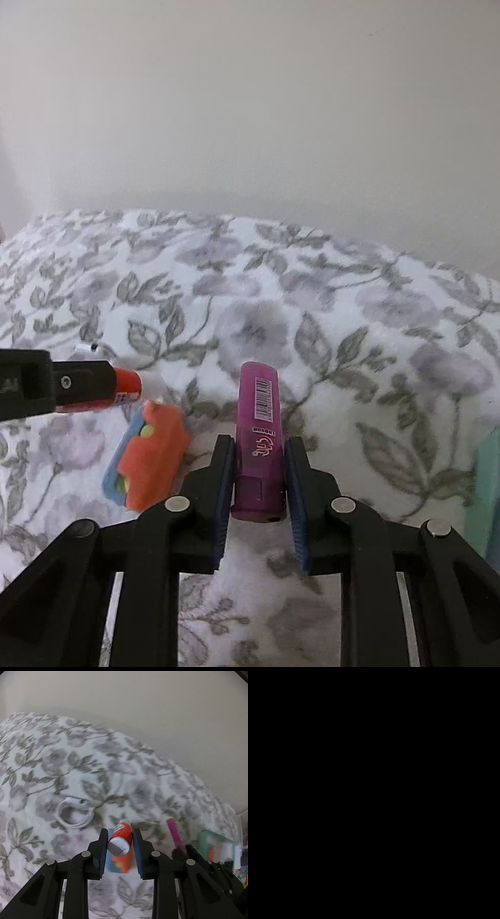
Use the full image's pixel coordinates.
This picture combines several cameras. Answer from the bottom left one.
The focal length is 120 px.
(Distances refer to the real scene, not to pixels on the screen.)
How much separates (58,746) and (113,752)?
0.143 metres

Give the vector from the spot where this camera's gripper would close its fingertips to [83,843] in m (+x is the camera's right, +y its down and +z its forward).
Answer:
(-0.058, 0.033, 0.039)

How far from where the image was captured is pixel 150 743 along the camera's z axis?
35.1 cm

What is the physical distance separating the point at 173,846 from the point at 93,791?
0.197 meters

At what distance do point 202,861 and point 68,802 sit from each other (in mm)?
216

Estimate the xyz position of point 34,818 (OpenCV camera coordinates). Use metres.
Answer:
(-0.152, 0.037, 0.155)

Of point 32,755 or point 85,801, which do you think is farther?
point 32,755

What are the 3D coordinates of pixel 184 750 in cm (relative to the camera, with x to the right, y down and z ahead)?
(20.3, -14.9, 33.6)

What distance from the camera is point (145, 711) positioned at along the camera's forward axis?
11.12 inches

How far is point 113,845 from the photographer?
9.6cm

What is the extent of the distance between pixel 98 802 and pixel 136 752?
0.186 m

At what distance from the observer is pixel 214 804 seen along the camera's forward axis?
0.339 metres

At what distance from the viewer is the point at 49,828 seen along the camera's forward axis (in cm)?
15.8

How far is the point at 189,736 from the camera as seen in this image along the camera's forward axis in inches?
11.61

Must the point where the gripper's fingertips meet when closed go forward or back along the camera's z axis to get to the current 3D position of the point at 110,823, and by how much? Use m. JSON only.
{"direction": "forward", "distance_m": 0.069}

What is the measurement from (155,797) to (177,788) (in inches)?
3.50

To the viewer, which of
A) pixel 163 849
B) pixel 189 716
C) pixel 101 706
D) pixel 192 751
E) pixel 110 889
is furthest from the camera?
pixel 192 751

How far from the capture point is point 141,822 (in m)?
0.217

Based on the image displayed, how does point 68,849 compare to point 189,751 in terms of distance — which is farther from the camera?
point 189,751

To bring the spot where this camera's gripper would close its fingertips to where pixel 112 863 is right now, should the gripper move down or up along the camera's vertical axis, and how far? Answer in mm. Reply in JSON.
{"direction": "down", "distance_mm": 56}

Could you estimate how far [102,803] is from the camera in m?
0.210

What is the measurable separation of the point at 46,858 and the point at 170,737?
0.431m

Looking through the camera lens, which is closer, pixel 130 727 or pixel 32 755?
pixel 32 755

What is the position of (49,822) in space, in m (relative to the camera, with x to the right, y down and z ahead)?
(-0.124, 0.044, 0.162)

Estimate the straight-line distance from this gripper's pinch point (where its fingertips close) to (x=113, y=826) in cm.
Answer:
7.0

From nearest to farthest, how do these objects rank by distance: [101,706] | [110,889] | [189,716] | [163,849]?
[110,889] < [163,849] < [189,716] < [101,706]

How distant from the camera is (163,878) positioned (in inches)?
1.97
